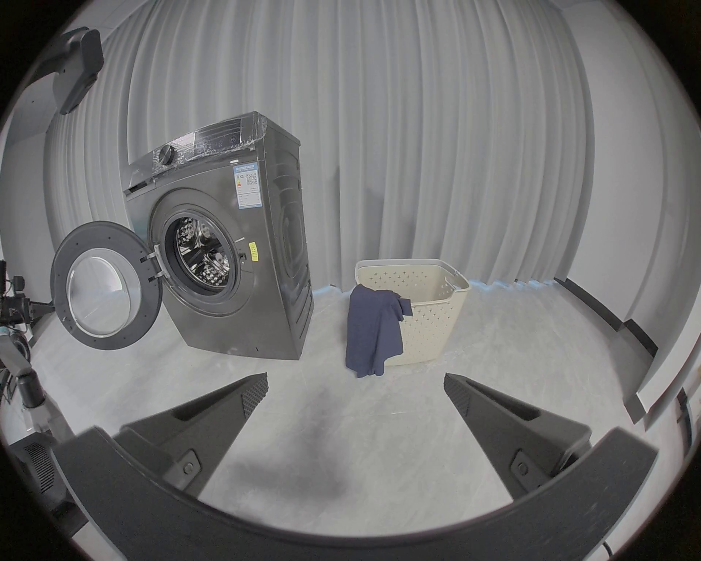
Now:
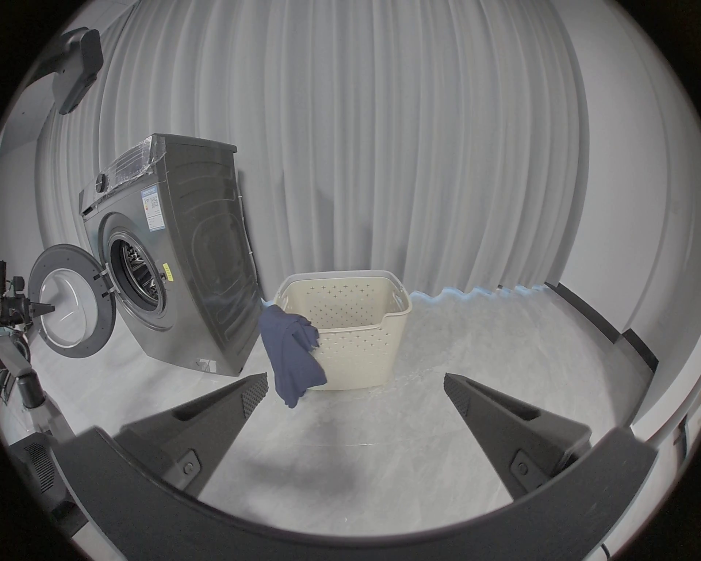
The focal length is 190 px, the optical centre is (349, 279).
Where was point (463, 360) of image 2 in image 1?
[495, 339]
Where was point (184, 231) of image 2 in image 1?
[275, 212]
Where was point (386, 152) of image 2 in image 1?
[430, 158]
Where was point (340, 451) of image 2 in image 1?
[413, 417]
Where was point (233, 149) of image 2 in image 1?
[298, 143]
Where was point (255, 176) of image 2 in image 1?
[309, 171]
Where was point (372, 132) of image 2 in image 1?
[419, 140]
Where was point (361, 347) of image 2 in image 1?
[431, 320]
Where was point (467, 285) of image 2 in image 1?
[489, 278]
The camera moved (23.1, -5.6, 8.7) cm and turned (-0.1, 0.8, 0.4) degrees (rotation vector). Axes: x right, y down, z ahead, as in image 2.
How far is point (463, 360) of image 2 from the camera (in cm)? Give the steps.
Match in image 1: (495, 339)
Lens distortion: too large to triangulate
Depth by eye ≈ 70.7 cm
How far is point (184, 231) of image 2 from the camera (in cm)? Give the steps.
Match in image 1: (275, 212)
Lens distortion: too large to triangulate
Depth by eye ≈ 40.8 cm
